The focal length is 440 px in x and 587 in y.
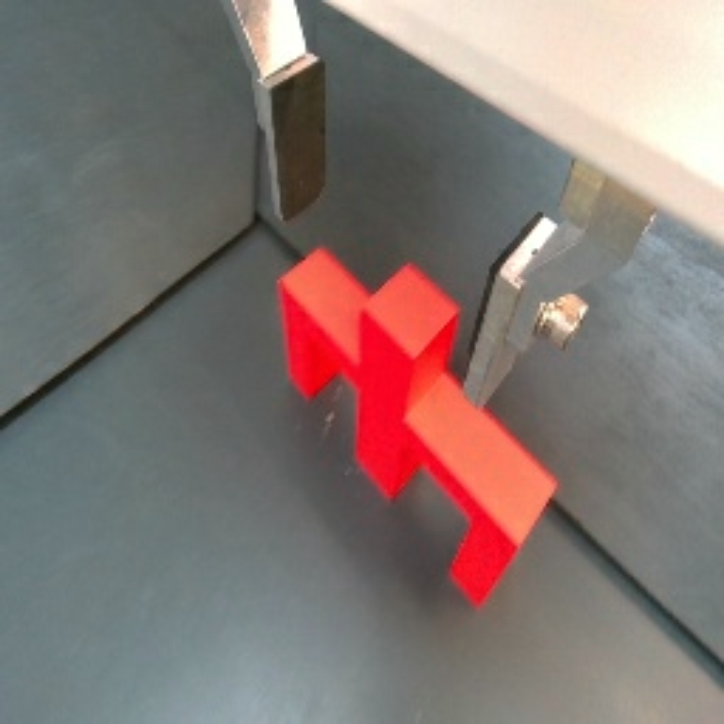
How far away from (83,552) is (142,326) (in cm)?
12.3

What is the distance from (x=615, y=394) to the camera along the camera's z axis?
0.237 metres

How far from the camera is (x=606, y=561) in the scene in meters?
0.245

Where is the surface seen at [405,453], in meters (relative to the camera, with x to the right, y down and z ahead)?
(0.028, 0.035, 0.234)

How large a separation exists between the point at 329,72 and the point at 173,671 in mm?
307

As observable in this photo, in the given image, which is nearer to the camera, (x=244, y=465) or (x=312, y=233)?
(x=244, y=465)

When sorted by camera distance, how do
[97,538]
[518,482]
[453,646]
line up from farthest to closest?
[97,538] > [453,646] > [518,482]

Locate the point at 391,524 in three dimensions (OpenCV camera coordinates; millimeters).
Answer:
(22, 68, 252)

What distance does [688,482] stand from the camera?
0.221 m

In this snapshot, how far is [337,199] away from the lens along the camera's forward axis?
324 mm

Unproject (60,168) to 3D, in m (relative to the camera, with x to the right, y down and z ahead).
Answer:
(-0.189, -0.095, 0.283)

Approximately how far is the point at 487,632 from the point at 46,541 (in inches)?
9.48

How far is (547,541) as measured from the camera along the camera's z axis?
0.249m

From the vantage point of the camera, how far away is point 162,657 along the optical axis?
0.217 metres

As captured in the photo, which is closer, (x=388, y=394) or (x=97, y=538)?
(x=388, y=394)

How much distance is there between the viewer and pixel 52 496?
0.833 feet

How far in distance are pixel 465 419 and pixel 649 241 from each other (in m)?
0.126

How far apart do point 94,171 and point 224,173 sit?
0.090m

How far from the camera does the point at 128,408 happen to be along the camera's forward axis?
28.3 centimetres

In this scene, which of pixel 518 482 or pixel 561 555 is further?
pixel 561 555

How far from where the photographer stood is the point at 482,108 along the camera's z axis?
0.274m

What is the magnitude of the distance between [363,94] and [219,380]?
18.1cm

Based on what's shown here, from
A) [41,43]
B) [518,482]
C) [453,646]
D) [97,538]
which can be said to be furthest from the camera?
[41,43]
